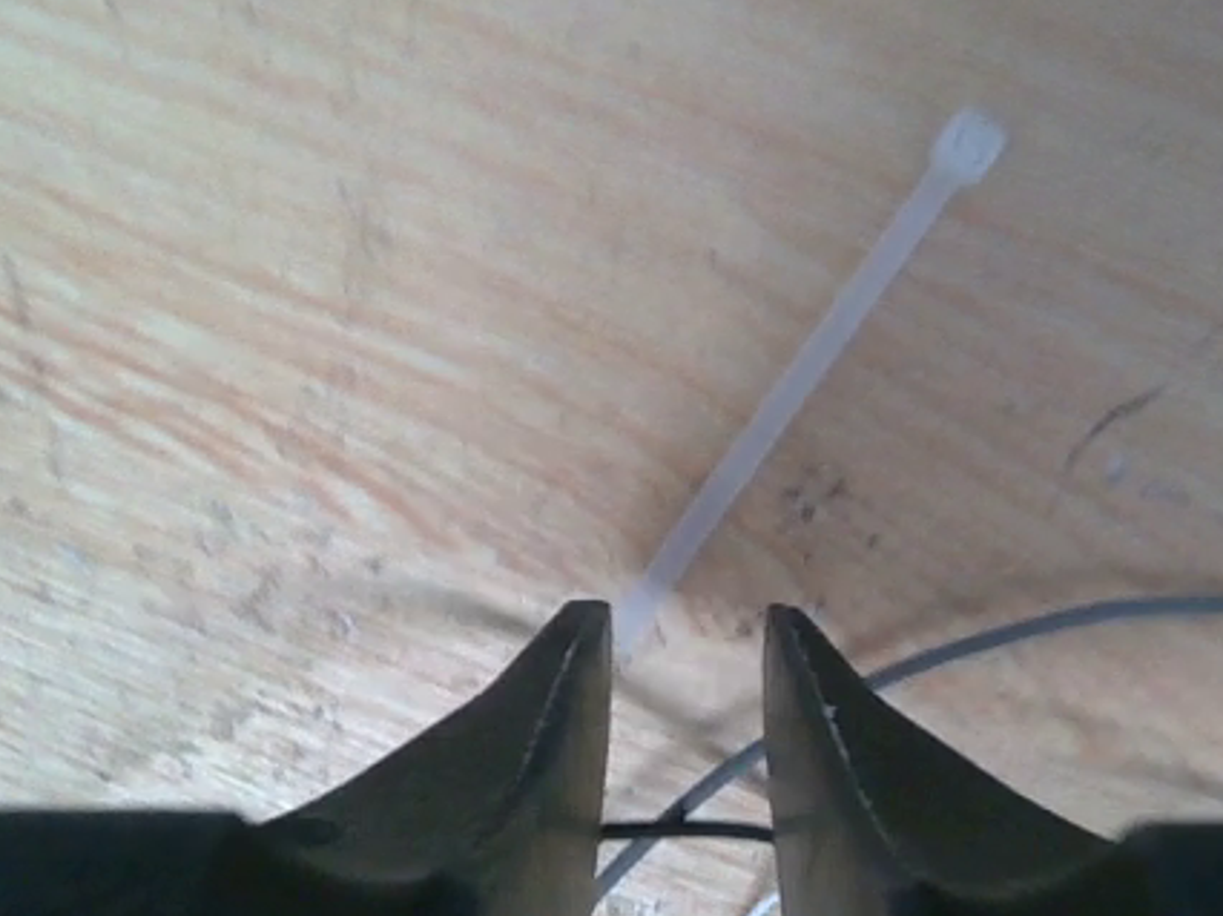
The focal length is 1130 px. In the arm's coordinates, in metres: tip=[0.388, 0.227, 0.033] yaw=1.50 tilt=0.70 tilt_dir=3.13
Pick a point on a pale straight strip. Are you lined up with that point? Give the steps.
Pale straight strip: at (971, 142)
Going straight down, the gripper lands at: (687, 597)
Gap right in the image ≈ 0.039 m
Gap up in the image ≈ 0.064 m
Image right, in the arm's axes = (cos(yaw), sin(yaw)) = (cos(1.50), sin(1.50)) = (0.071, 0.997)
Image up, in the arm's axes = (-sin(yaw), cos(yaw)) = (-0.997, 0.071)
Move = gap right * image right + gap up * image up = 0.039 * (0.071, 0.997) + 0.064 * (-0.997, 0.071) = (-0.061, 0.043) m
Target = tip + move = (0.388, 0.227) + (-0.061, 0.043) = (0.327, 0.270) m
Distance to move = sqrt((-0.061)^2 + 0.043^2) = 0.075 m
Lined up (within 0.02 m)? 0.075 >= 0.02, so no
